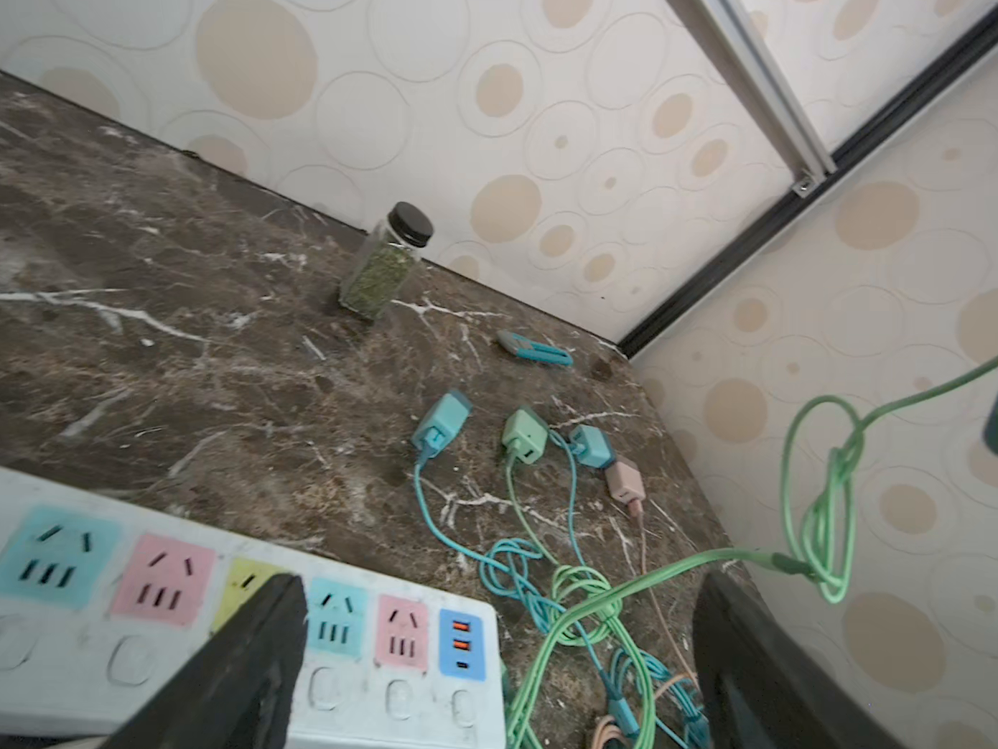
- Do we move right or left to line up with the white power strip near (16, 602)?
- Looks like left.
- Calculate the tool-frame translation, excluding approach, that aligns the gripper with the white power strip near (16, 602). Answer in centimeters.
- Shift 18.3 cm to the left and 8.3 cm down.
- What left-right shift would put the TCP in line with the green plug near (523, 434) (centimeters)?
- About 3.3 cm to the right.
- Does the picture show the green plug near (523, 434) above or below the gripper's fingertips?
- In the picture, the green plug near (523, 434) is above the gripper's fingertips.
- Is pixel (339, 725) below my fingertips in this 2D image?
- Yes.
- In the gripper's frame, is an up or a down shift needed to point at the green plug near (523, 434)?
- In the gripper's frame, pointing straight at the green plug near (523, 434) requires the gripper to move down.
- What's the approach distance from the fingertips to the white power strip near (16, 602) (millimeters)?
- The white power strip near (16, 602): 62 mm.
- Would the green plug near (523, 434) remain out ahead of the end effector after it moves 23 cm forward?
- yes
